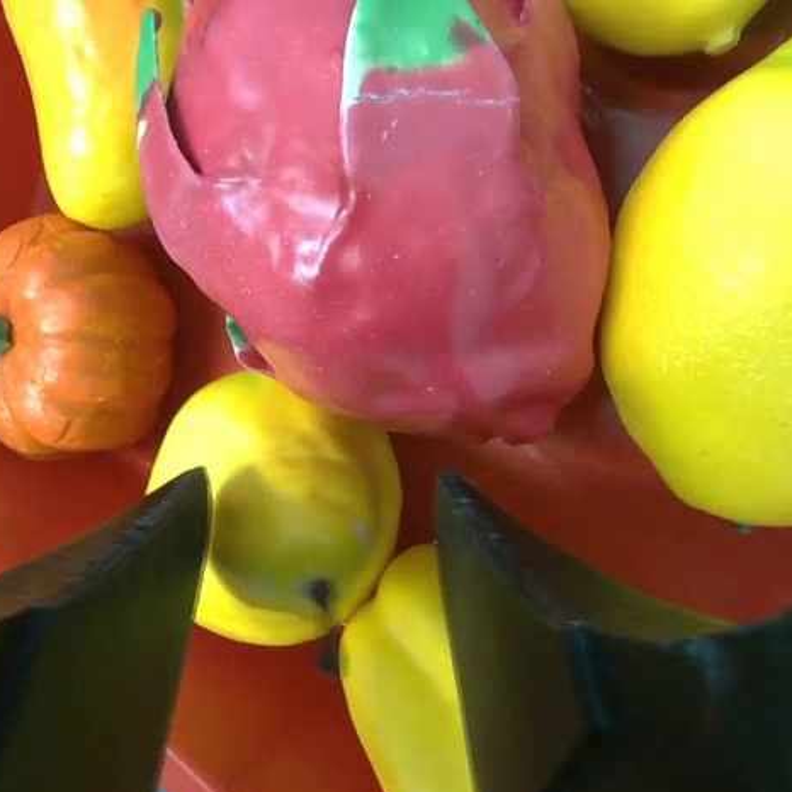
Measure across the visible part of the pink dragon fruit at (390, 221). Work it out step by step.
True size ≈ 8.8 cm
Opposite edges: (153, 221), (607, 221)
Apparent size = 607 - 153 = 454 px
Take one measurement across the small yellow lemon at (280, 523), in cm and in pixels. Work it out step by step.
True size ≈ 6.2 cm
Opposite edges: (155, 464), (382, 572)
Apparent size = sqrt((382 - 155)^2 + (572 - 464)^2) = 251 px
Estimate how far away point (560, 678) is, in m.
0.062
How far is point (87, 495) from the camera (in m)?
0.231
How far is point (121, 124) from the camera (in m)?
0.189
